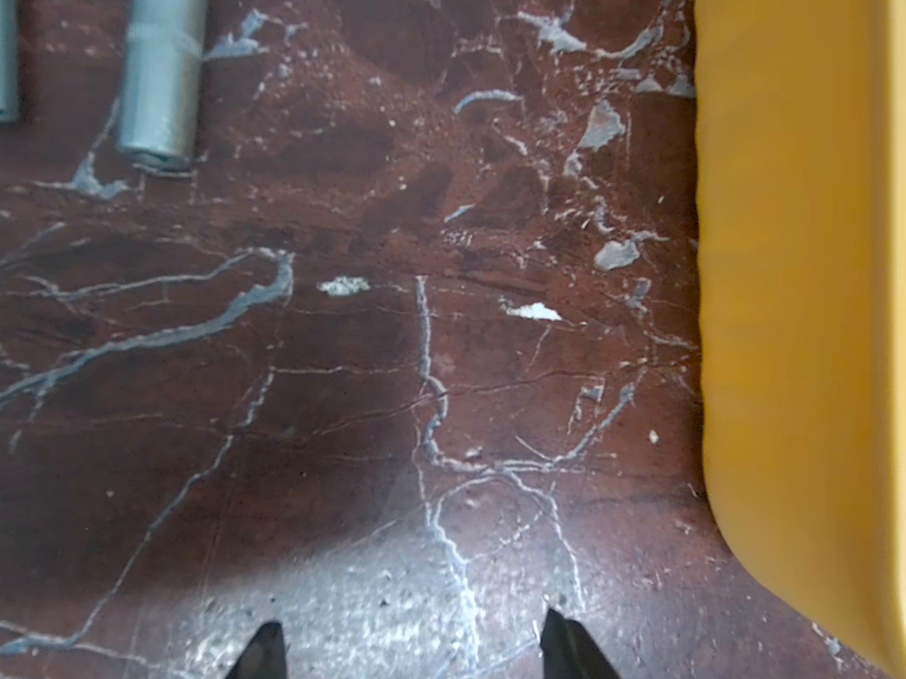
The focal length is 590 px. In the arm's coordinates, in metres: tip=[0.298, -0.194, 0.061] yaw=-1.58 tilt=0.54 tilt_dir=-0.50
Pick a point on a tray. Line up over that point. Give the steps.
Tray: pixel (786, 249)
Spot straight below the gripper: (364, 538)
Gap right in the picture ~ 0.077 m
Gap up in the picture ~ 0.063 m
Picture right, in the arm's axes = (cos(yaw), sin(yaw)) = (cos(-1.58), sin(-1.58)) = (-0.009, -1.000)
Picture up, in the arm's axes = (-sin(yaw), cos(yaw)) = (1.000, -0.009)
Move = gap right * picture right + gap up * picture up = 0.077 * (-0.009, -1.000) + 0.063 * (1.000, -0.009) = (0.062, -0.078) m
Goal = tip + move = (0.298, -0.194) + (0.062, -0.078) = (0.360, -0.272) m
Distance to move = sqrt(0.062**2 + (-0.078)**2) = 0.100 m
Already lined up (within 0.02 m)? 0.100 >= 0.02, so no
